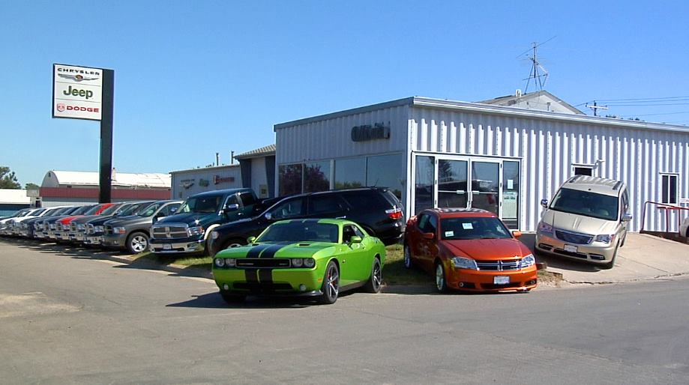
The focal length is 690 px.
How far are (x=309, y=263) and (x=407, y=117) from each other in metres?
10.6

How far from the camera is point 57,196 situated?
240ft

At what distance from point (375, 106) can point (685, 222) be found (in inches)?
443

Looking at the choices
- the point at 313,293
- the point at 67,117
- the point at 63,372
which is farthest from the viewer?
the point at 67,117

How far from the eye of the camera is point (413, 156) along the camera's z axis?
830 inches

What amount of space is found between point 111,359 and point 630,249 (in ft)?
56.2

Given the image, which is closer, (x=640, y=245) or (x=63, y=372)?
(x=63, y=372)

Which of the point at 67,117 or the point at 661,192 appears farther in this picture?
the point at 67,117

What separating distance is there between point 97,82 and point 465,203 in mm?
23173

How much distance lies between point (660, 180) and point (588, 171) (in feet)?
11.3

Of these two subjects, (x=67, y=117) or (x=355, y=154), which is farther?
(x=67, y=117)

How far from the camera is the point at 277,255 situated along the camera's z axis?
37.3ft

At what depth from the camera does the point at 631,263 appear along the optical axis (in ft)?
61.4

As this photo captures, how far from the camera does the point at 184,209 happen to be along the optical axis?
21531 millimetres

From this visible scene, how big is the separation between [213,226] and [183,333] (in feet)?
36.0

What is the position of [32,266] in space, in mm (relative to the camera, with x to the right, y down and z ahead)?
(-8996, 2130, 19891)

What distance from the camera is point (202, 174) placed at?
4194cm

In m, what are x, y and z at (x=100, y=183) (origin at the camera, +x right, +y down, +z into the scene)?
(-12.86, -0.46, 36.41)

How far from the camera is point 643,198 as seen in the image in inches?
1009

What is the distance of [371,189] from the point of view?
18.0 m

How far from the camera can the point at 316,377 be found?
22.2 feet

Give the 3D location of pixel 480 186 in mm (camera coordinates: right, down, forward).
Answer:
(4381, -182, 22266)

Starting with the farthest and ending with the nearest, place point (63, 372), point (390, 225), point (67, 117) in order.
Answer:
point (67, 117) → point (390, 225) → point (63, 372)
